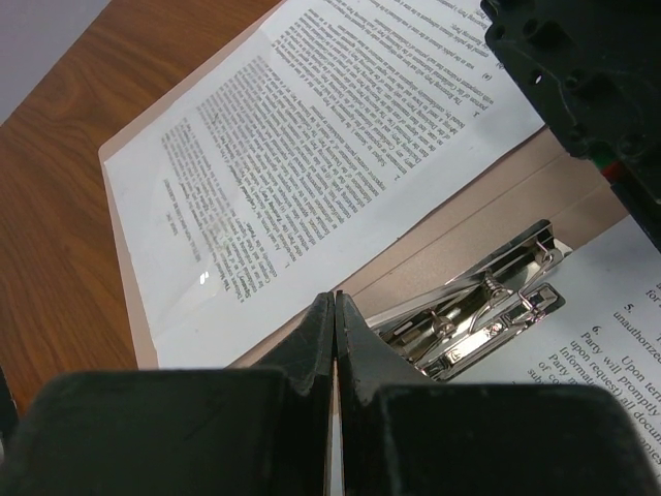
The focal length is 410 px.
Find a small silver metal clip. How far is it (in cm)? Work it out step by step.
Pixel: (448, 328)
Edges: (461, 274), (501, 345)
Apparent size = √((501 − 461)² + (345 − 274)²) = 81 px
True size ≈ 3.5 cm
Distance = focal length × true size ÷ apparent size = 410 × 3.5 ÷ 81 = 17.7 cm
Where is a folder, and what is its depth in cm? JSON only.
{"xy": [535, 183], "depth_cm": 19.7}
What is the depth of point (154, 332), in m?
0.26
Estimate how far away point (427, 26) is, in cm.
26.8
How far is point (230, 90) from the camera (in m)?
0.33
